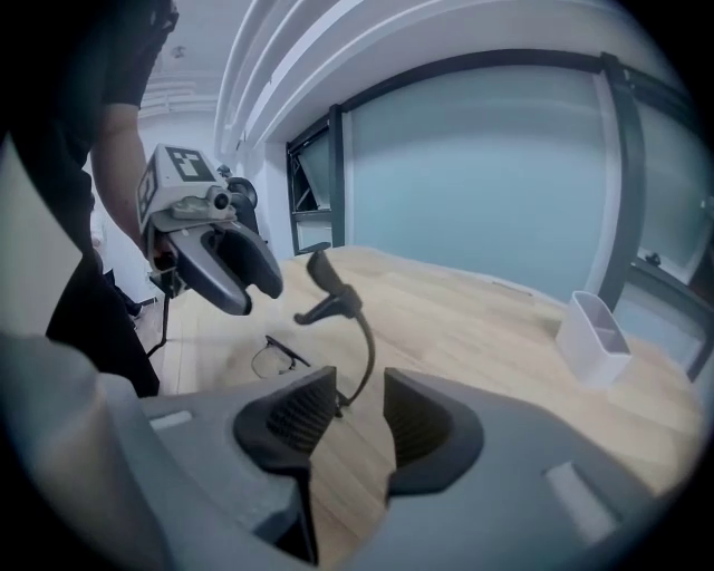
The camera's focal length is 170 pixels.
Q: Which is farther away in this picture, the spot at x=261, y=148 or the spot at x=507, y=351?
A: the spot at x=261, y=148
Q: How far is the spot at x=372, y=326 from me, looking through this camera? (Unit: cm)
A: around 26.5 cm
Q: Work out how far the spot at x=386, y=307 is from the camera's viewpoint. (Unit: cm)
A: around 31.6 cm
